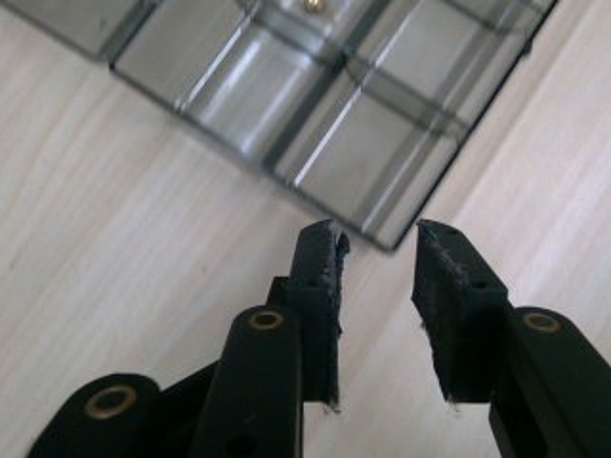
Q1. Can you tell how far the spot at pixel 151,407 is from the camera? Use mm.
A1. Approximately 58mm.

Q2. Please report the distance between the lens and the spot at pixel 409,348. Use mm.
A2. Looks like 182mm.

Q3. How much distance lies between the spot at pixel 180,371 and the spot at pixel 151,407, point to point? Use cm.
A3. 13.9cm or so.

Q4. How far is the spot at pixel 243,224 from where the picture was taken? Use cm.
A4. It's 19.1cm away.

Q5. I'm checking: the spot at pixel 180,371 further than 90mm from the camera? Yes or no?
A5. yes

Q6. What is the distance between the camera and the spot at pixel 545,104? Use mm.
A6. About 184mm.

